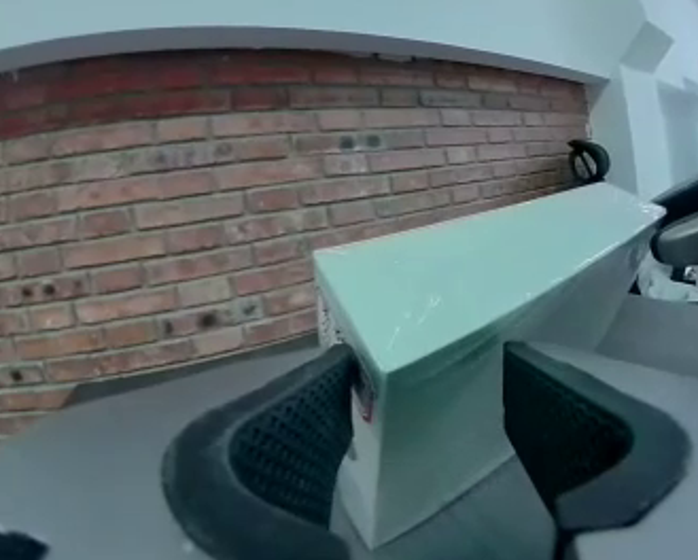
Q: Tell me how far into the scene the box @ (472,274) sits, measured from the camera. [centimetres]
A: 10.4
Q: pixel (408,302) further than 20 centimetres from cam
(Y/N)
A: N
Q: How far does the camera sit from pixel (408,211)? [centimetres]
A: 83.7
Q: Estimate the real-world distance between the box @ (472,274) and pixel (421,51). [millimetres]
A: 820
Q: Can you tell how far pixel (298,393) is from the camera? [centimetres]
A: 8.2
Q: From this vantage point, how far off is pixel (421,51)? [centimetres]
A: 67.0
